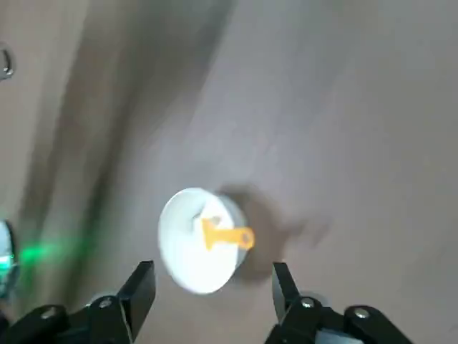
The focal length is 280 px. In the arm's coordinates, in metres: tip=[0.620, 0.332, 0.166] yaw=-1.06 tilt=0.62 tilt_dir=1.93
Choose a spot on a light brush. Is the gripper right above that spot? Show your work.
Light brush: at (227, 236)
Where the gripper would land: (313, 221)
Offset right in the image ≈ -0.077 m
Offset up in the image ≈ -0.017 m
Image right, in the arm's axes = (cos(yaw), sin(yaw)) = (cos(-1.06), sin(-1.06)) = (0.489, -0.872)
Image up, in the arm's axes = (-sin(yaw), cos(yaw)) = (0.872, 0.489)
Move = offset right × image right + offset up × image up = -0.077 × (0.489, -0.872) + (-0.017) × (0.872, 0.489) = (-0.052, 0.059) m
Target = tip + move = (0.620, 0.332) + (-0.052, 0.059) = (0.568, 0.391) m
Distance to move = √((-0.052)² + 0.059²) = 0.079 m
Lined up (within 0.02 m)? 0.079 ≥ 0.02, so no
